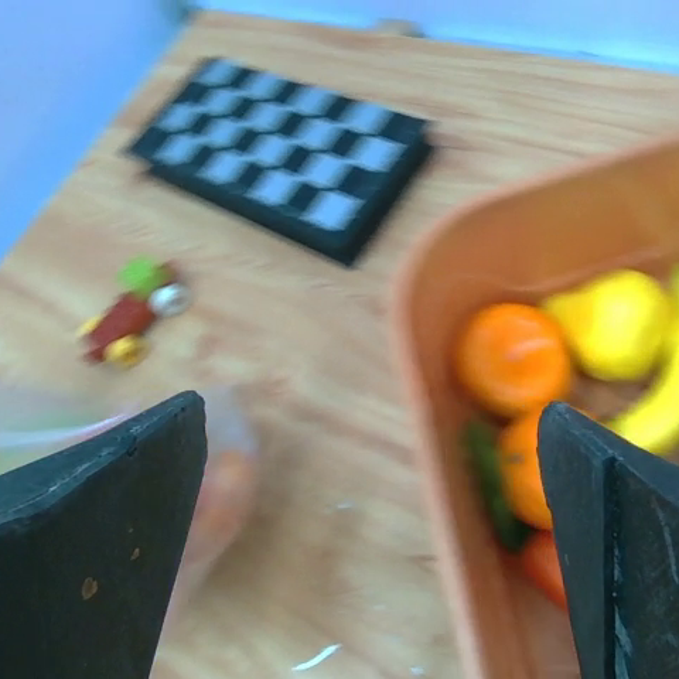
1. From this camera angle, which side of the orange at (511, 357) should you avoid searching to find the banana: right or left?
Left
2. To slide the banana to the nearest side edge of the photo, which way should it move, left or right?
Right
